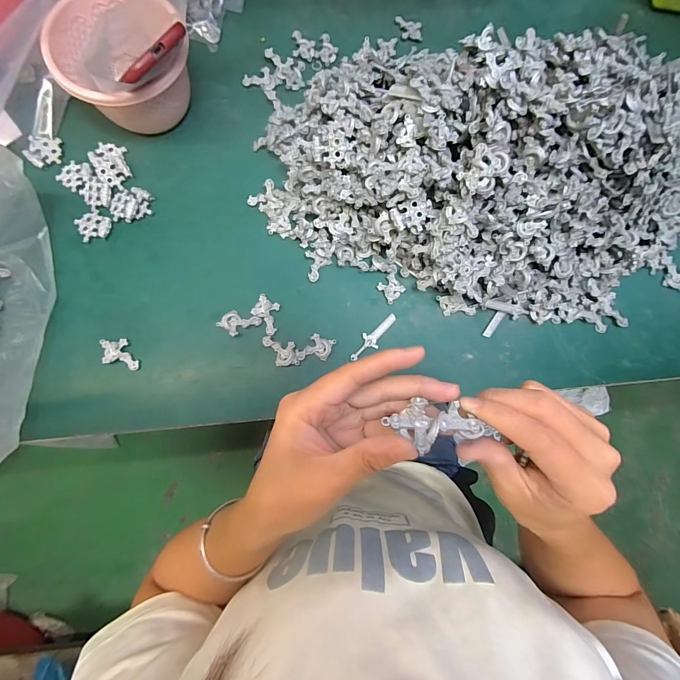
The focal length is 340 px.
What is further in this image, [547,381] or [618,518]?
[618,518]

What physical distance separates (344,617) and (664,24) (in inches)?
34.46

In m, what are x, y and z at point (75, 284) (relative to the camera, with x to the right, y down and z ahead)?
(-0.319, -0.067, 0.407)

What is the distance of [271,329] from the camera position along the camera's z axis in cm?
41.5

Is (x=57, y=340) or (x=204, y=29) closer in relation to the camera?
(x=57, y=340)

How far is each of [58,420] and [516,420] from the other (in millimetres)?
455

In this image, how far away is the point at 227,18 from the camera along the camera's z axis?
1.578 feet

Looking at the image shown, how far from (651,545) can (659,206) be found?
1.24 meters

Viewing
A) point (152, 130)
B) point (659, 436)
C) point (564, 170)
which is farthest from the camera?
point (659, 436)

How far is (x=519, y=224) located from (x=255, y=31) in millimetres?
459

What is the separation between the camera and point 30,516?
1002 millimetres

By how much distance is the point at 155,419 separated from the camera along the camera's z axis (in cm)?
39.5

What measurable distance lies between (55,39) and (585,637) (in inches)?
27.65

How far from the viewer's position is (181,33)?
34.5cm

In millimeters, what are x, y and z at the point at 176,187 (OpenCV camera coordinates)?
(-213, -199, 441)

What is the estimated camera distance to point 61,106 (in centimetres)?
43.7

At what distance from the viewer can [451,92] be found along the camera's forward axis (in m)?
0.34

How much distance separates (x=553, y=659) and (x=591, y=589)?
13.6 centimetres

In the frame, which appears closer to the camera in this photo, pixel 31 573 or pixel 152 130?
pixel 152 130

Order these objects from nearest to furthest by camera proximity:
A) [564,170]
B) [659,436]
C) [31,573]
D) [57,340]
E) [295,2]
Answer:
[564,170]
[57,340]
[295,2]
[31,573]
[659,436]

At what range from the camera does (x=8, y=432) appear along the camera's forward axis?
361mm

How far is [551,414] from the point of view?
0.17m

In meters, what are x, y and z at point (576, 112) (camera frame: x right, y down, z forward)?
(0.221, -0.213, 0.316)
